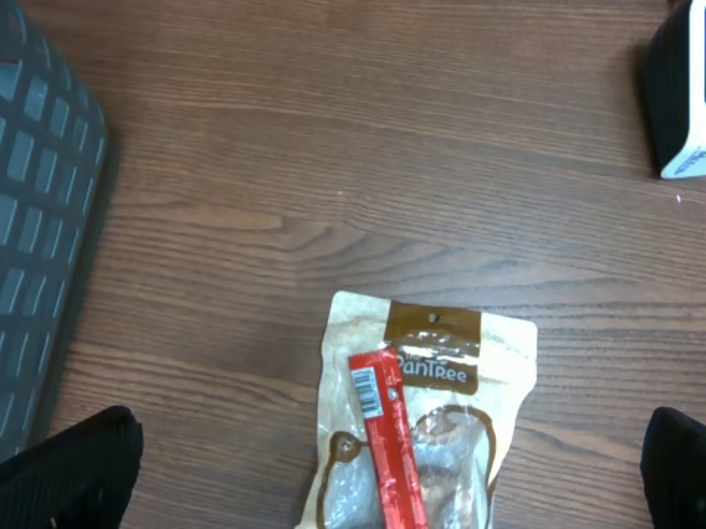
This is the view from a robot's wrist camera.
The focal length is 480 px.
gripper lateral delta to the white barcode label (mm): 15 left
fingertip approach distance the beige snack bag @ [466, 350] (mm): 214
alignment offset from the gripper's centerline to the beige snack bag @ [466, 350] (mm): 59 right and 135 down
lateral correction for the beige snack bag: right
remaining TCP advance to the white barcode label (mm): 190
